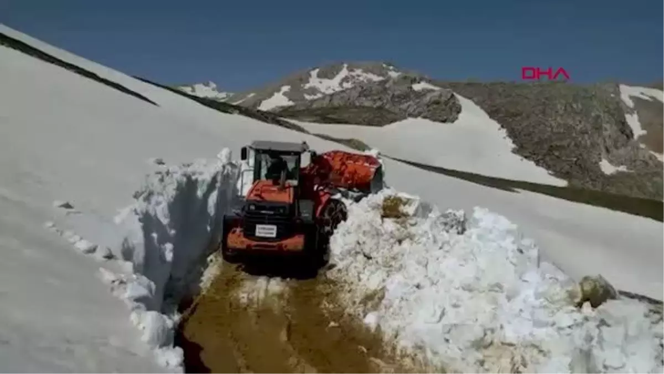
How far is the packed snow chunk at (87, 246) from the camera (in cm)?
1024.2
